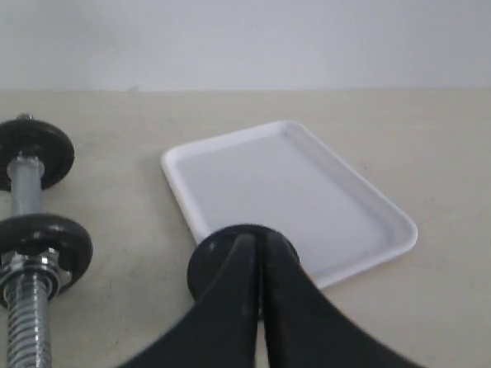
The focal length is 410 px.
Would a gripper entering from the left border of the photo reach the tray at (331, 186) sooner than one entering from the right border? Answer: no
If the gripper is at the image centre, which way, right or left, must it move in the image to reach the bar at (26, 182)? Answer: left
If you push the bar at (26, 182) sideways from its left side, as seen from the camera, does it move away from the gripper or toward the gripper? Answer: toward the gripper
